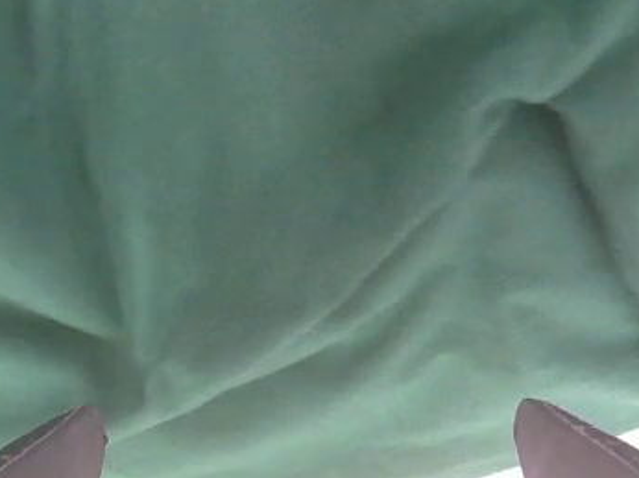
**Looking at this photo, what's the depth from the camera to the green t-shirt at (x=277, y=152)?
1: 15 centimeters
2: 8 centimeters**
1

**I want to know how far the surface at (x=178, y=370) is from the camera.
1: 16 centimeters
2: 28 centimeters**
1

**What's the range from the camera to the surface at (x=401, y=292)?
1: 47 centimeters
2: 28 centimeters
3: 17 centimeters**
3

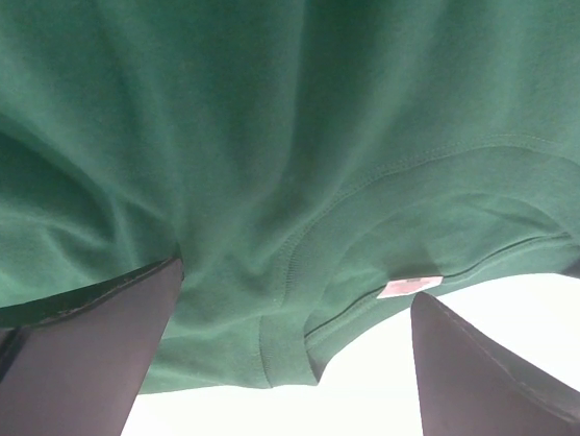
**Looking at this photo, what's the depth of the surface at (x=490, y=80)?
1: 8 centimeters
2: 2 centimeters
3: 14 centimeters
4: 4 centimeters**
3

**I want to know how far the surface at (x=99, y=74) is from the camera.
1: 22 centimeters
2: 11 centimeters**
2

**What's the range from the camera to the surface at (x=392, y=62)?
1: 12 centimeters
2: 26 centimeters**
1

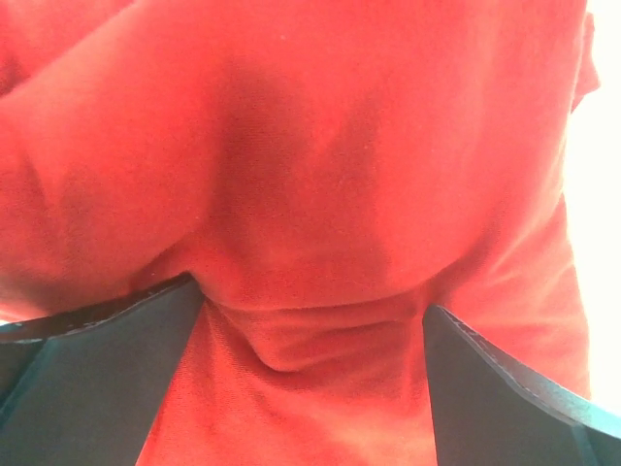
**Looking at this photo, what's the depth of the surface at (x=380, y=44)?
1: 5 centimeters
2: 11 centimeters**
2

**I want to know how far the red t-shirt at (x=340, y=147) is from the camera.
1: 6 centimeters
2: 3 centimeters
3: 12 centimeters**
3

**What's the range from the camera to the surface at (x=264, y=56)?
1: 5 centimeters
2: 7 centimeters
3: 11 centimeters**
3

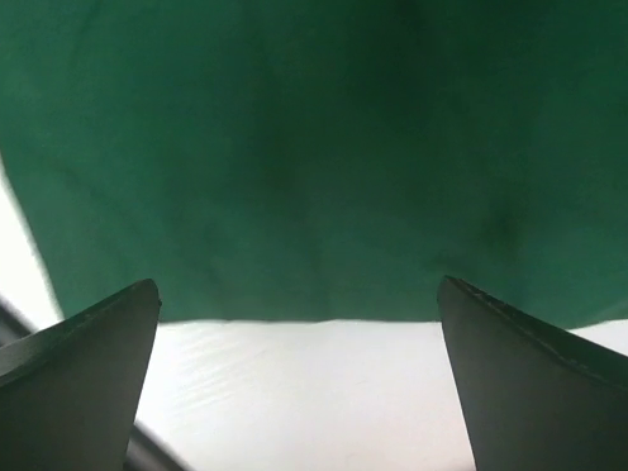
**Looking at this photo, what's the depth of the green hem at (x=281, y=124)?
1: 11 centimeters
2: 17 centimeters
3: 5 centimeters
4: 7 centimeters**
2

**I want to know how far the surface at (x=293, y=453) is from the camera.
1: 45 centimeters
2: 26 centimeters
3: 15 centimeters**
2

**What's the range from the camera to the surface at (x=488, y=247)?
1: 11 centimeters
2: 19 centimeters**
2

